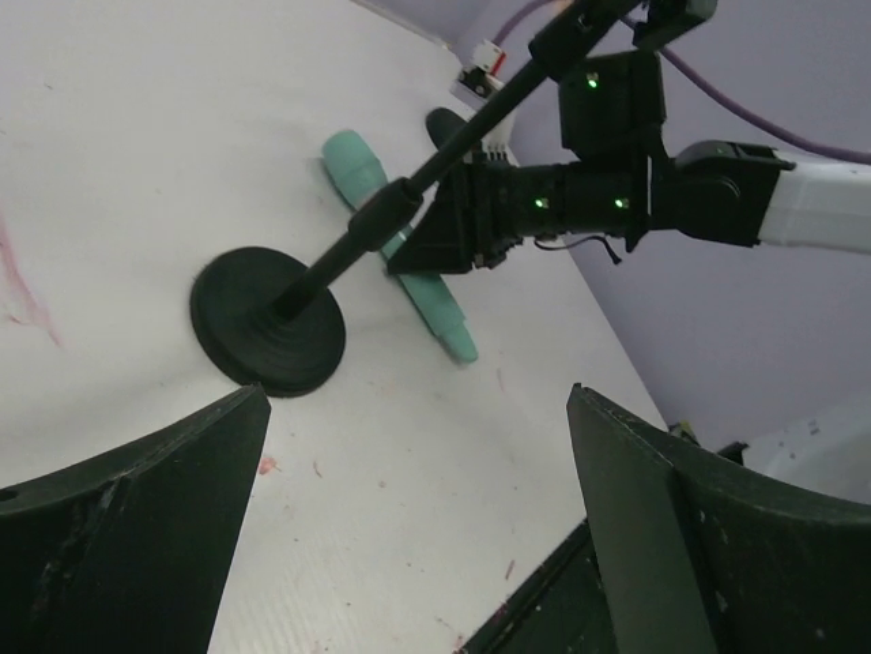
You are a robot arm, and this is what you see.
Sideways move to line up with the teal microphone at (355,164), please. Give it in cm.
Left 6.6 cm.

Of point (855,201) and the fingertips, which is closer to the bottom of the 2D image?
The fingertips.

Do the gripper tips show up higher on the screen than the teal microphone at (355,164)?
No.

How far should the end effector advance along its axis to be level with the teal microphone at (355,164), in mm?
About 329 mm.

